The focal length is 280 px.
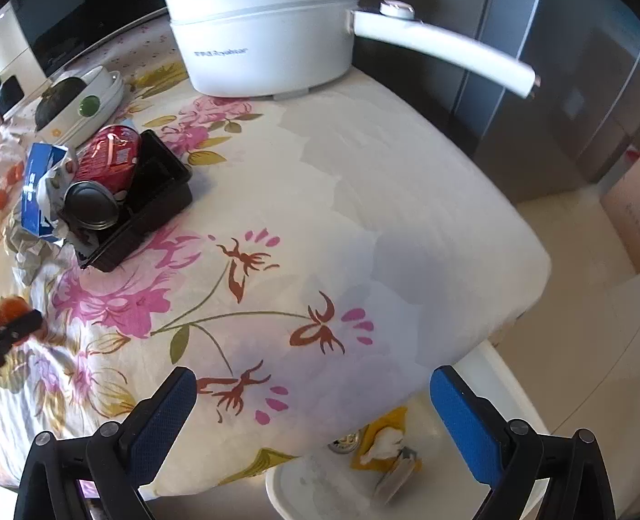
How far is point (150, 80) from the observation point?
344 millimetres

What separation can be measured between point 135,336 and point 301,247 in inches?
5.31

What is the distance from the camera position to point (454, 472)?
0.31m

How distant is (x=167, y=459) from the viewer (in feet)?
0.41

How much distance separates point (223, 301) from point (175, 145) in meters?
0.19

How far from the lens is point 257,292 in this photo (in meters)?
0.18

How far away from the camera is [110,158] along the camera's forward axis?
0.566ft

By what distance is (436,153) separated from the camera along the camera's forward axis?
0.24 metres

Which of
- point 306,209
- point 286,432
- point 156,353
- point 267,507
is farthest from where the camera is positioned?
point 267,507

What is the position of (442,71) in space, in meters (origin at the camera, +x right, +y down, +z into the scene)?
(0.184, -0.291, 0.327)

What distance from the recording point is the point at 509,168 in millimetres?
399

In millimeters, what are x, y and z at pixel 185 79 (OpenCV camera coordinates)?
(-202, -284, 330)

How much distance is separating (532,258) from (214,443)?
271 millimetres

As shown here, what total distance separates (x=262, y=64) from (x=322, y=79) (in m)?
0.07

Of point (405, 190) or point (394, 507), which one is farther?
point (394, 507)

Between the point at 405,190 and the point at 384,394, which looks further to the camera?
the point at 405,190

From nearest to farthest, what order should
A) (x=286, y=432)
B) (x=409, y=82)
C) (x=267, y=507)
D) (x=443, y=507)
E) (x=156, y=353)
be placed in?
(x=286, y=432)
(x=156, y=353)
(x=443, y=507)
(x=267, y=507)
(x=409, y=82)

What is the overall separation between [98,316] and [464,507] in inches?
19.22

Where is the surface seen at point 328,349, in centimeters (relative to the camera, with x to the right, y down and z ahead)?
(0.5, 5.2, 15.9)

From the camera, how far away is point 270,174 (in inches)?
8.85

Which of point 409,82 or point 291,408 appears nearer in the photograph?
point 291,408

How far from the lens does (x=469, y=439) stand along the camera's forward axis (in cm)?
6.7
